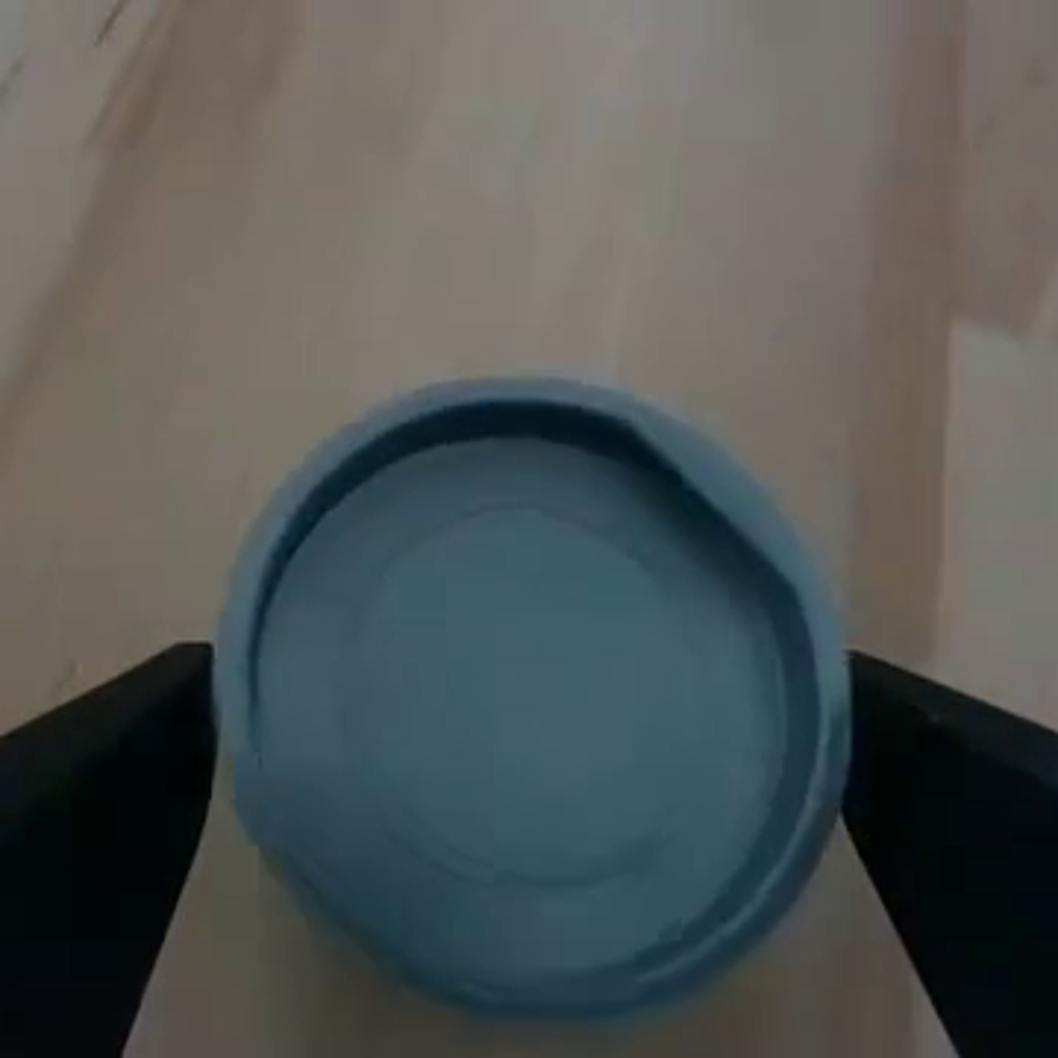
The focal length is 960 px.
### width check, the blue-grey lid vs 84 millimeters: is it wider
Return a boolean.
False

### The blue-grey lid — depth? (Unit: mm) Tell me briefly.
That's 103 millimeters.

